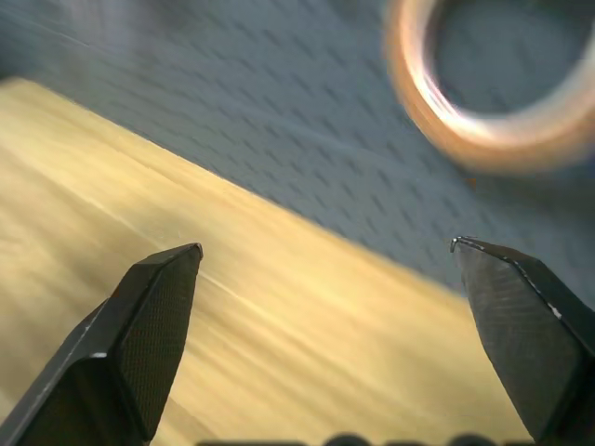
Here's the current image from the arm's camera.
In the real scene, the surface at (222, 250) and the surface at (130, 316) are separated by 0.246 meters, point to point.
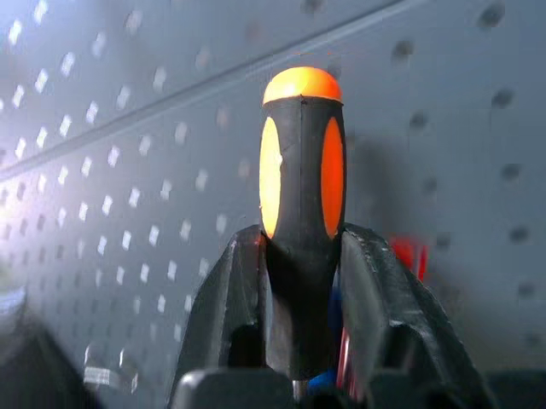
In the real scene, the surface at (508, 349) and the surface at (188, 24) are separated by 0.190 meters, point to point.
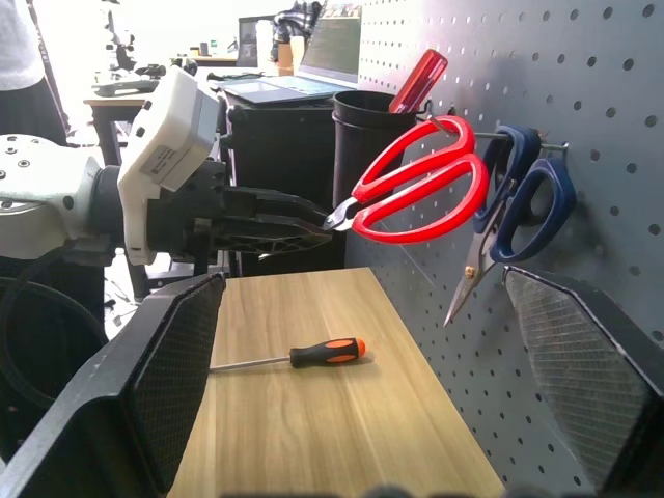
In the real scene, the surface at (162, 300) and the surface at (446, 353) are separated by 0.373 meters, point to point.
